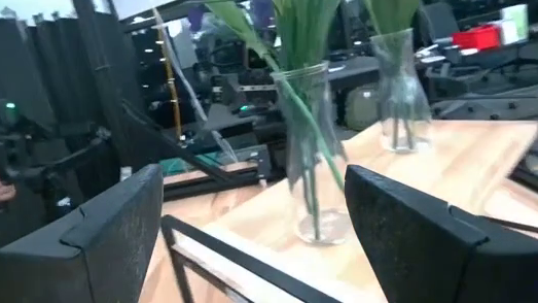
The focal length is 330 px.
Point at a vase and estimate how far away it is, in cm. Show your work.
Position in the image: (404, 113)
Edge pixels: (396, 32), (409, 151)
Span in pixels = √((409 − 396)² + (151 − 32)²) = 120 px
Real span ≈ 14.1 cm
Distance from the camera = focal length × real span ÷ span in pixels = 330 × 14.1 ÷ 120 = 38.8 cm
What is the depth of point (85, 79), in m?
2.836
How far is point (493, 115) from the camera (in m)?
2.943
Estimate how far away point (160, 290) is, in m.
0.491
